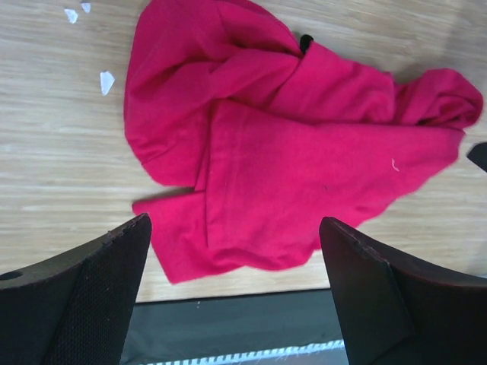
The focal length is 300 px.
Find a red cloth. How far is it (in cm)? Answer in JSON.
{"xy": [284, 138], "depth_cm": 20.9}
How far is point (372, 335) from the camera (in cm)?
9.2
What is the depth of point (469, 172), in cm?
32.9
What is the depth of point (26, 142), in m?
0.209
